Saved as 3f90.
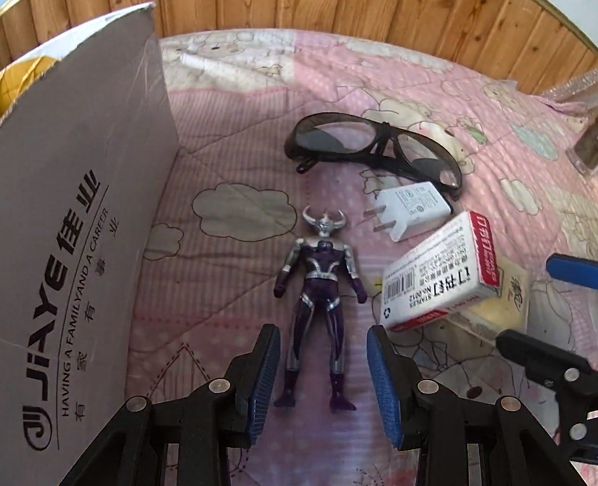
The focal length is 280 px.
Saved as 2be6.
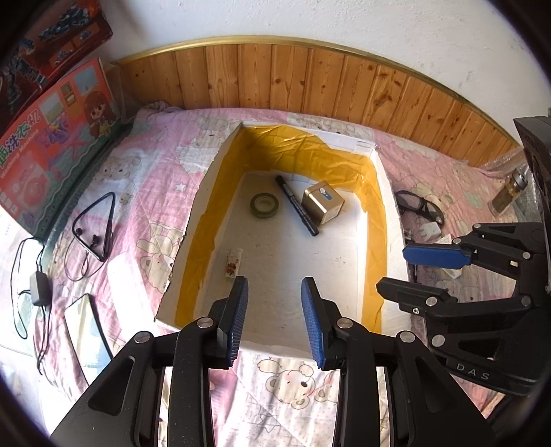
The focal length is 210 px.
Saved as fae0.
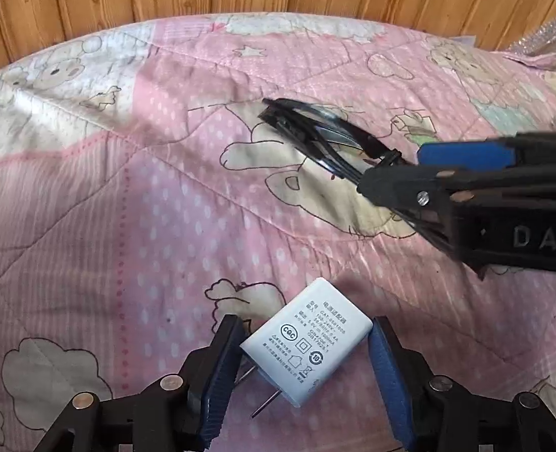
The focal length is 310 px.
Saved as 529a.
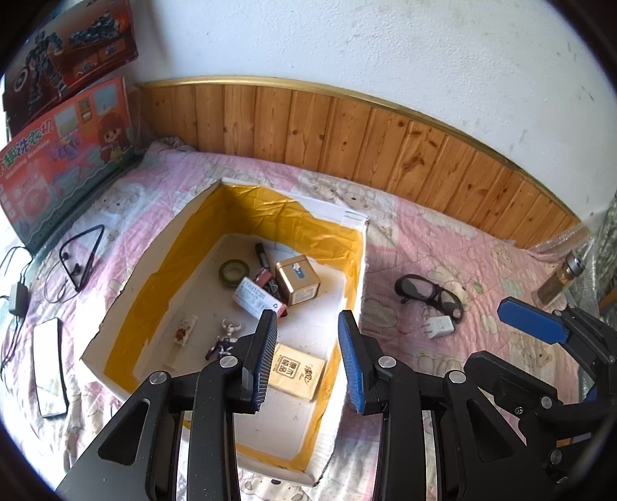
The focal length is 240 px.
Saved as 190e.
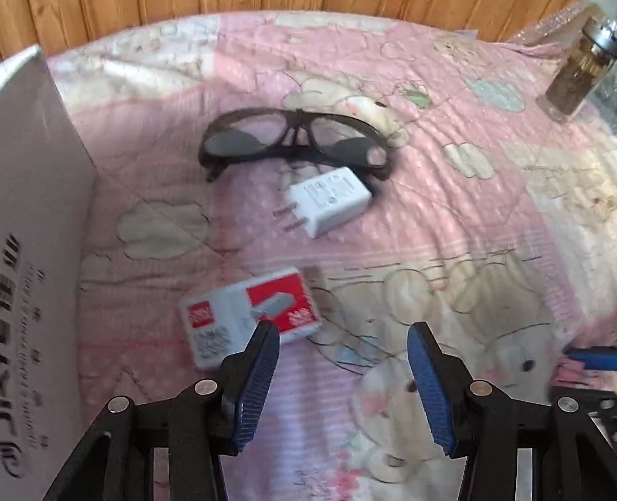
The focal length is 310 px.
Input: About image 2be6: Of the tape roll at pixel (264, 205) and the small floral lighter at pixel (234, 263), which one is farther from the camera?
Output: It would be the tape roll.
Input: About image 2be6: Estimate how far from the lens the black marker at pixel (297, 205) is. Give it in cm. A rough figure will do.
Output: About 35 cm from the camera.
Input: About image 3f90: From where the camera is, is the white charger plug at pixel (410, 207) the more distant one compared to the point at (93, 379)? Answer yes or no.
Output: Yes
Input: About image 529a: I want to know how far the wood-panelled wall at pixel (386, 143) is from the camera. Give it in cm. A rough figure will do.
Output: Approximately 49 cm.
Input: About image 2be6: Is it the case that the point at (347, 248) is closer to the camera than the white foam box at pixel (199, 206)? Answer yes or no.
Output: No
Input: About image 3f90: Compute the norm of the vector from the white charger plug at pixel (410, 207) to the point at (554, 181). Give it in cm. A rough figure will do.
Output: Approximately 27 cm.
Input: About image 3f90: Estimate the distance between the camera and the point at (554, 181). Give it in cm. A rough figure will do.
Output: I'd say 24 cm.
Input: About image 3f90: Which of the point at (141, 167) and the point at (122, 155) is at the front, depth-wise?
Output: The point at (122, 155), by the look of it.
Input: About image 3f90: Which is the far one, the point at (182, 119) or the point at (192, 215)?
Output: The point at (182, 119) sits farther back.
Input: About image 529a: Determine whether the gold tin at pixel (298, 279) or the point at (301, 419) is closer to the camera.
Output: The point at (301, 419) is in front.
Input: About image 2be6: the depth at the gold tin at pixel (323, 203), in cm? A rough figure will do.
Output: Depth: 31 cm.
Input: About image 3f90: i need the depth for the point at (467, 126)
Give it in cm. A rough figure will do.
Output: It's 26 cm away.
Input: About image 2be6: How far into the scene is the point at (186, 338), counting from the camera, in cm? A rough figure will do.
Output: Approximately 7 cm.
